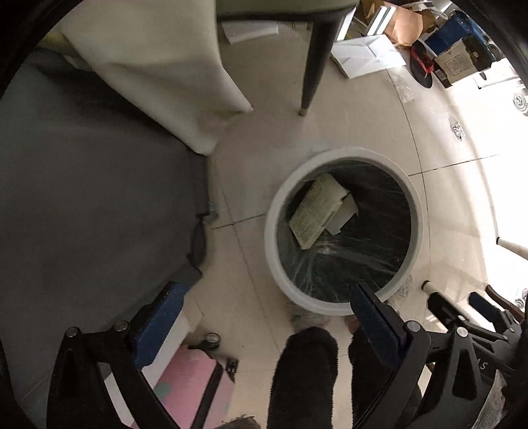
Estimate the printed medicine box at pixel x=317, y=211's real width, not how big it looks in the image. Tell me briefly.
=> 13.4cm or so.
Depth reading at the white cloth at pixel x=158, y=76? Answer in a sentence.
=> I'd estimate 15.3cm.
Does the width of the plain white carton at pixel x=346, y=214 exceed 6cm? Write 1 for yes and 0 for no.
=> 1
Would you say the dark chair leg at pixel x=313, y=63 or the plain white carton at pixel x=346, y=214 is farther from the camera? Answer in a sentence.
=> The farther one is the plain white carton.
